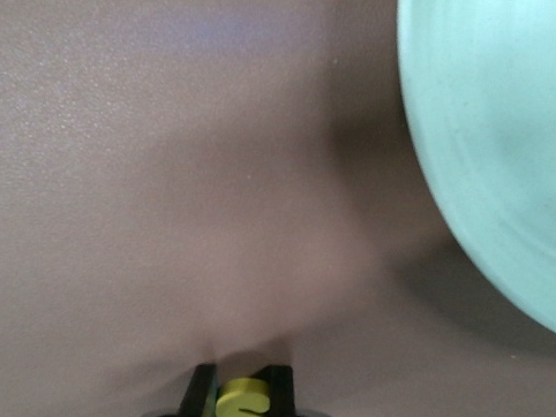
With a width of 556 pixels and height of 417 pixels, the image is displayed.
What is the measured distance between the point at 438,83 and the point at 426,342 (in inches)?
3.43

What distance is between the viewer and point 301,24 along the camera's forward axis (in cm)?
13.3

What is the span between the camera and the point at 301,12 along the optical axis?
0.13m

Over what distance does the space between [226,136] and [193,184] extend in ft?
0.06

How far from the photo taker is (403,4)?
0.11 m

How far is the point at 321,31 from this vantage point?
13.3cm

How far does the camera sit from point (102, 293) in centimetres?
14.7

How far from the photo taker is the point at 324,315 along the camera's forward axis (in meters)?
0.15

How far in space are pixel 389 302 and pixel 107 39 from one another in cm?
12.1

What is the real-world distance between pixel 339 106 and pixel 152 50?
0.190 feet

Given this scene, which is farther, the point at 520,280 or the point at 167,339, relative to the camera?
the point at 167,339

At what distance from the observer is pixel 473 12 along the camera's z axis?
0.414ft

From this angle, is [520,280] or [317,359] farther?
[317,359]

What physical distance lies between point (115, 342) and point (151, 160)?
6.4cm

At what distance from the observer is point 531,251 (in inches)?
5.36

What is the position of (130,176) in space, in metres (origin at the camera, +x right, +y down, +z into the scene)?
(-0.046, -0.010, 0.140)

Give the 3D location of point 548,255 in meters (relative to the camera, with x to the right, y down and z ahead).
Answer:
(0.085, 0.015, 0.139)

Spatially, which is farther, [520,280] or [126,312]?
[126,312]

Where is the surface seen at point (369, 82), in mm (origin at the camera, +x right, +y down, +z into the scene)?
(28, -38, 136)

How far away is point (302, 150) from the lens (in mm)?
140

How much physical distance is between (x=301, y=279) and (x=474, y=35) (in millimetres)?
89
